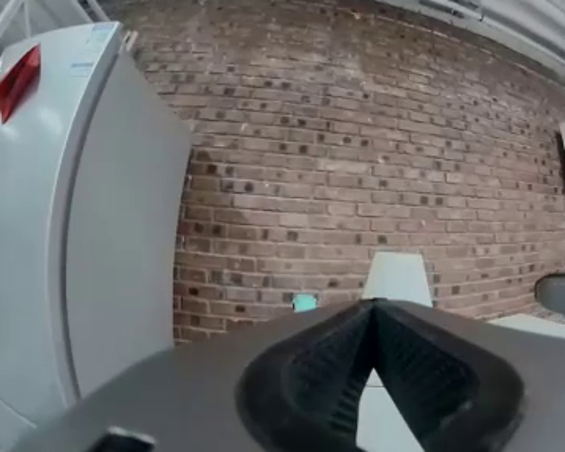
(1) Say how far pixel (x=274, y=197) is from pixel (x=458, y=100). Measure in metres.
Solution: around 1.05m
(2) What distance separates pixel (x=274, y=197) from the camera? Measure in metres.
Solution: around 0.93m
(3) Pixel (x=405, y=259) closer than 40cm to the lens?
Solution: nope
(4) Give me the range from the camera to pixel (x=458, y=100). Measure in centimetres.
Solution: around 87cm
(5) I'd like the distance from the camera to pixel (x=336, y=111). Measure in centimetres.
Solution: around 92cm
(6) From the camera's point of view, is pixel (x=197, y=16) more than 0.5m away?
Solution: yep
